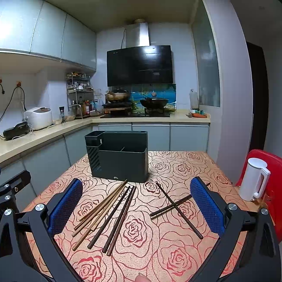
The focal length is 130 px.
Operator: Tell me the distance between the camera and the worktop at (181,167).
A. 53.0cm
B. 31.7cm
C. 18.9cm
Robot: A. 53.0cm
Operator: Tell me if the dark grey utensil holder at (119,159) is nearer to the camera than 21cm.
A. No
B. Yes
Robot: A. No
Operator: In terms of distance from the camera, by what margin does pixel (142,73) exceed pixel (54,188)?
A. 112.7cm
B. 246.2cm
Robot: A. 112.7cm
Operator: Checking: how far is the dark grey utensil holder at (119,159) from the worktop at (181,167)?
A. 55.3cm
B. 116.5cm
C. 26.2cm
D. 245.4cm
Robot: C. 26.2cm
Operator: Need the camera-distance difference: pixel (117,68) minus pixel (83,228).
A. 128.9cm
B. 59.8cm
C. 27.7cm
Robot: A. 128.9cm
